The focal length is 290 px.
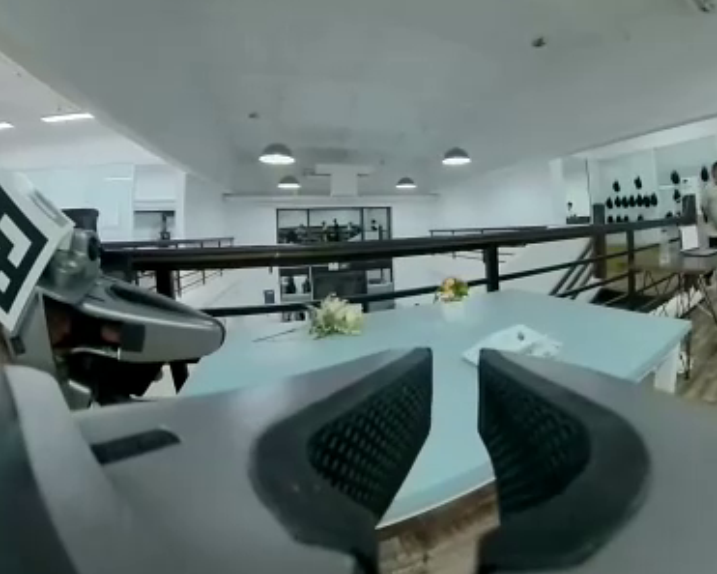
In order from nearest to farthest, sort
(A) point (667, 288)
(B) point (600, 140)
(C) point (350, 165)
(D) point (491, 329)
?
1. (D) point (491, 329)
2. (A) point (667, 288)
3. (B) point (600, 140)
4. (C) point (350, 165)

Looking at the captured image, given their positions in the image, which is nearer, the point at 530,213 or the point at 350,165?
the point at 530,213

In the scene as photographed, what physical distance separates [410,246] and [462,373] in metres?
0.729

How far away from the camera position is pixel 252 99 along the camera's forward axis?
13.623 ft

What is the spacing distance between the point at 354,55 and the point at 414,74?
37.45 inches

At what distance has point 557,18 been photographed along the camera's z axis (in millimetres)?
1803

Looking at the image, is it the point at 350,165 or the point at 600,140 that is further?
the point at 350,165

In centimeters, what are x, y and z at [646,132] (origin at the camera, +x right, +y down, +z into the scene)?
(329.2, -167.4, 195.8)

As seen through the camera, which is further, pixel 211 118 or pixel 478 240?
pixel 211 118

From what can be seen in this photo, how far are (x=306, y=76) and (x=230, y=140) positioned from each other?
2592mm

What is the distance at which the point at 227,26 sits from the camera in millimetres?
2495

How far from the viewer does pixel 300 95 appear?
4117 mm

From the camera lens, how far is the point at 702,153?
2037mm

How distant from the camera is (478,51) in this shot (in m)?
2.718

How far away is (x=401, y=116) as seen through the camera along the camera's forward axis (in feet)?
15.683

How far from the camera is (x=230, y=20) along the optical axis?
2.411 meters

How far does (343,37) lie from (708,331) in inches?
197.02

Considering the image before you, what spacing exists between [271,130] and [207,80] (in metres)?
1.771

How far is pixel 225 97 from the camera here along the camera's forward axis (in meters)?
4.047

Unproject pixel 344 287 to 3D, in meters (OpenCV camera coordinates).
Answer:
(-0.378, 0.005, 8.440)

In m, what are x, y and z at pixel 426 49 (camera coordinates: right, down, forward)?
(0.678, -2.978, 2.843)

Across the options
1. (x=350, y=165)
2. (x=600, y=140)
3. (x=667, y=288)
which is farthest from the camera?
(x=350, y=165)

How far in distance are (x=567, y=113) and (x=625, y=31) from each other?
4.650 feet
